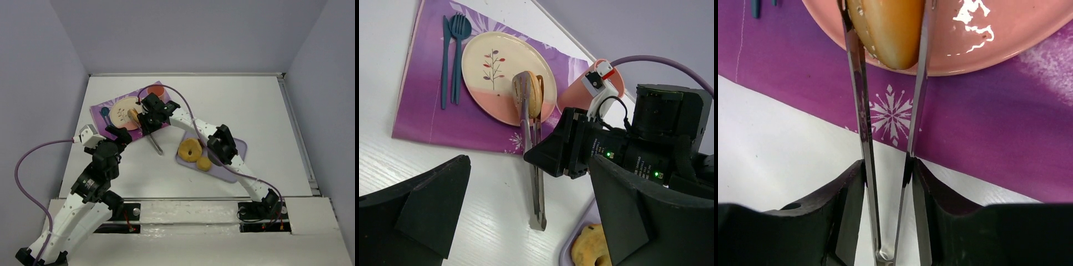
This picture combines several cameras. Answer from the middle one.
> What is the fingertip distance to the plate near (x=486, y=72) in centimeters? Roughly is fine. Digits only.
30
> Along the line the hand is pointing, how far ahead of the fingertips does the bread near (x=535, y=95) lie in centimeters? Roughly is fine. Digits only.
19
